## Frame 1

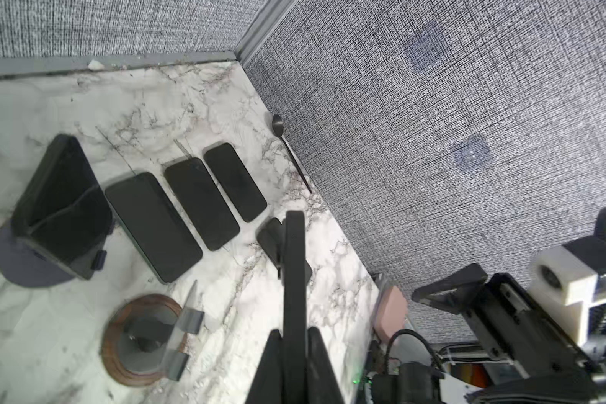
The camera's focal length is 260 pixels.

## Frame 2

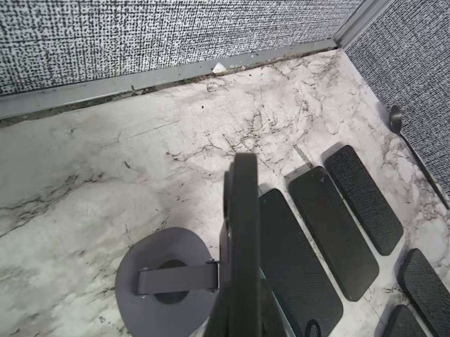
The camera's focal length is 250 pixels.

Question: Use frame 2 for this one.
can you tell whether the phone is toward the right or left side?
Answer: Right.

